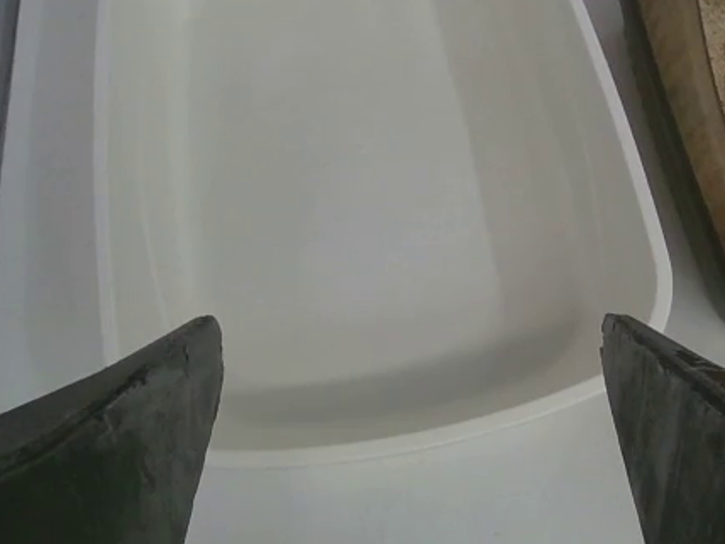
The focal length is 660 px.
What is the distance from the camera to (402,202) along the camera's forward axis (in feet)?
1.604

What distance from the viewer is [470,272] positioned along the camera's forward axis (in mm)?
464

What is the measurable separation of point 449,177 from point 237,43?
0.218m

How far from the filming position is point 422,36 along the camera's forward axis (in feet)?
1.774

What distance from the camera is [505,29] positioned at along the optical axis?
0.531 m

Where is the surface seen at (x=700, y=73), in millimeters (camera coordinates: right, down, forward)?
(216, -127, 400)

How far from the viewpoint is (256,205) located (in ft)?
1.641

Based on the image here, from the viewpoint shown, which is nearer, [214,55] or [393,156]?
[393,156]

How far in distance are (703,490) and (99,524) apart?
88 mm

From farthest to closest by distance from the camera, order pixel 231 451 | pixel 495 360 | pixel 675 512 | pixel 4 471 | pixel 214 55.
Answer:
pixel 214 55 → pixel 495 360 → pixel 231 451 → pixel 675 512 → pixel 4 471

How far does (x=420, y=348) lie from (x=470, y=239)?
3.43 inches

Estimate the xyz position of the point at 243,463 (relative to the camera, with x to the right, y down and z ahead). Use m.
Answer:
(-0.060, 0.098, 0.346)

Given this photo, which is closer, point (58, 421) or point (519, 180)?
point (58, 421)

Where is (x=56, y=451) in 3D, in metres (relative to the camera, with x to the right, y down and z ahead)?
(-0.038, 0.022, 0.086)

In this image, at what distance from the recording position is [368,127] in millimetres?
514

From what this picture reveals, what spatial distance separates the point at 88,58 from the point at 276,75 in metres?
0.164

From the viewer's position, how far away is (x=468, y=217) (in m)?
0.478

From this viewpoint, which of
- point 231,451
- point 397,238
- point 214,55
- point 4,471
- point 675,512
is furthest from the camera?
point 214,55

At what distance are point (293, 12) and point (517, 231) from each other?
10.77 inches

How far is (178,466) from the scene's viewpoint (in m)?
0.126

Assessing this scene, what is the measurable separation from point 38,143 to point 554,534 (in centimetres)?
47.9

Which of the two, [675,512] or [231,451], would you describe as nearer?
[675,512]

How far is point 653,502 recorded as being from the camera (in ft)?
0.381
